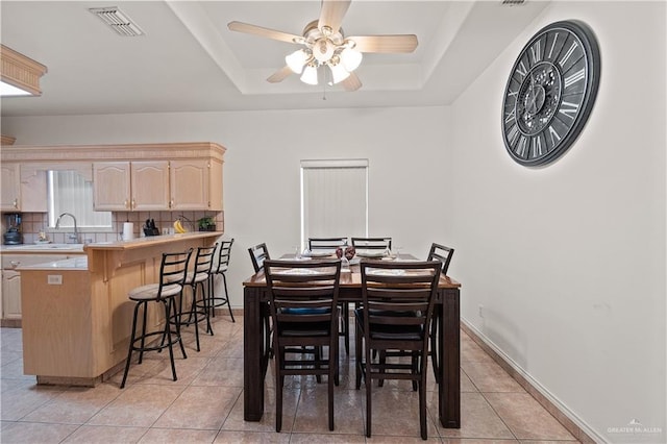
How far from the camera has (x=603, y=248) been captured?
1.72 m

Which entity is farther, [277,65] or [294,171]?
[294,171]

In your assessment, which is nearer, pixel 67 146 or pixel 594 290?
pixel 594 290

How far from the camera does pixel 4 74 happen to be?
1695 mm

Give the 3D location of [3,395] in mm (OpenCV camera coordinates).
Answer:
(-2433, 1280, 2377)

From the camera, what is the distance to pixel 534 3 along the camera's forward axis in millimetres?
2111

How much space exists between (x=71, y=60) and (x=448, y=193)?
4163 mm

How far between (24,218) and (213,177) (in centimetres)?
275

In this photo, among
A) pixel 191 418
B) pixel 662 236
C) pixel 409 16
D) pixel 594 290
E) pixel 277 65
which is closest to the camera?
pixel 662 236

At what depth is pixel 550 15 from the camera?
2100 mm

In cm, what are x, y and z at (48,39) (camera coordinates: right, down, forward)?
(-222, -143, 251)

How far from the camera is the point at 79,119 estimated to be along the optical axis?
4.36 m

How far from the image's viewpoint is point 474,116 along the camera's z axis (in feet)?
11.0

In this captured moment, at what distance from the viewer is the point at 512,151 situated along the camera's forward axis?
2.54 m

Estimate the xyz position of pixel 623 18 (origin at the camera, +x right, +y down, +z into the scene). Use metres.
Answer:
(1.43, -1.00, 1.59)

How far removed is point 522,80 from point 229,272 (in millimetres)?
3815

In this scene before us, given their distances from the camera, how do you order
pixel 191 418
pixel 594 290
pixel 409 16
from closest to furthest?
pixel 594 290
pixel 191 418
pixel 409 16

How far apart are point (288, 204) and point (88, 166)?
8.21 ft

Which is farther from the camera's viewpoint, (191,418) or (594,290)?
(191,418)

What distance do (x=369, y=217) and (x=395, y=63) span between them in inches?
72.1

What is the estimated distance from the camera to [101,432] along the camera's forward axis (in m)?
1.99

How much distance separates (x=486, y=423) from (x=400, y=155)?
3.02 metres

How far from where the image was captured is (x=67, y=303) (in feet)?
8.11
